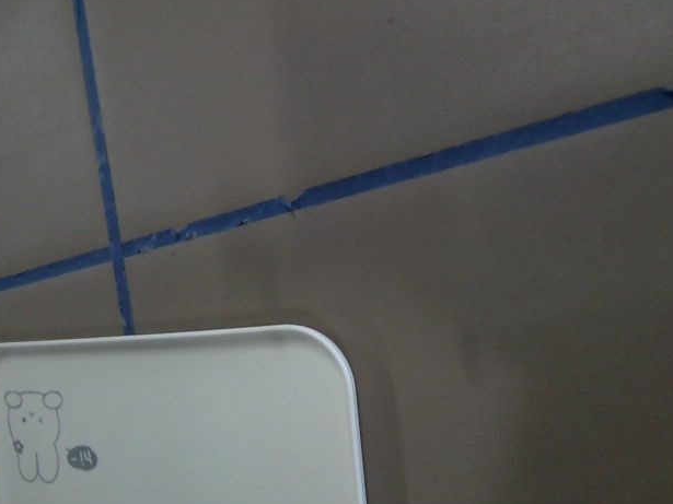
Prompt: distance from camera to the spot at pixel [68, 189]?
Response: 34.6 cm

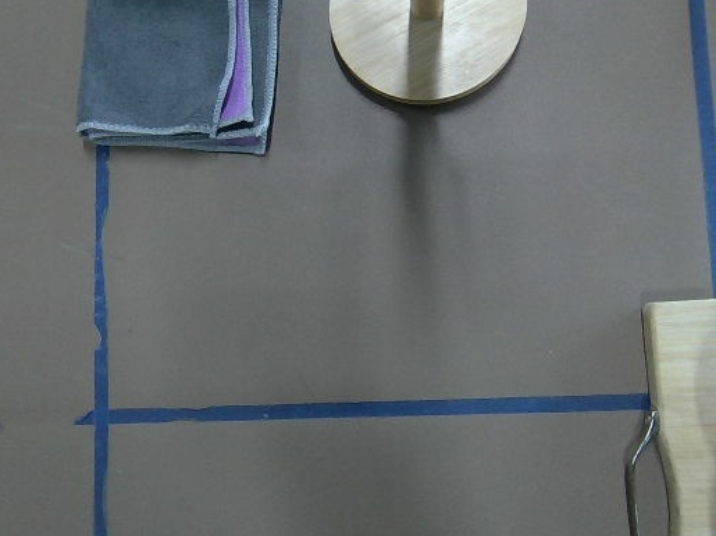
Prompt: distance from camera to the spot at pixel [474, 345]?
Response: 41.1 cm

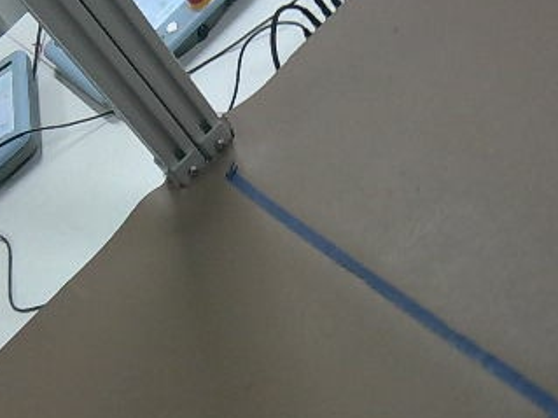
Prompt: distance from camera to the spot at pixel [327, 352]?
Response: 54.1 cm

